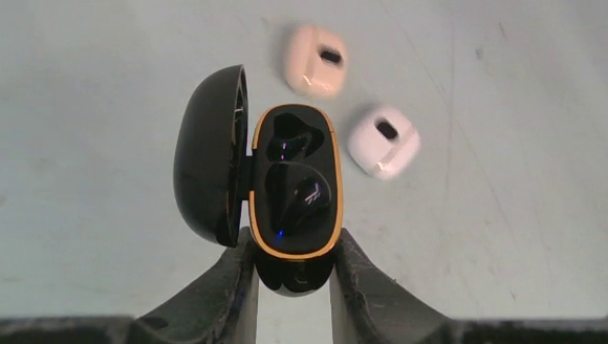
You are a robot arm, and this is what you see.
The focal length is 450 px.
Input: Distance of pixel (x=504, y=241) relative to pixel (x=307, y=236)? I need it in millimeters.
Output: Approx. 294 millimeters.
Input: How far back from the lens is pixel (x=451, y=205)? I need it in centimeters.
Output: Approx. 34.4 centimeters.
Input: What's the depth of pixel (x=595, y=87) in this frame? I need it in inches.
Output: Approx. 17.8 inches.
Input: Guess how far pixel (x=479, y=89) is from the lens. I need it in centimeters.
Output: Approx. 39.3 centimeters.
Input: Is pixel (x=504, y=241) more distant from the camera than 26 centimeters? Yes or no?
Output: Yes.
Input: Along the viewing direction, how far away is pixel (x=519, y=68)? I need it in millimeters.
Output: Approx. 420 millimeters.
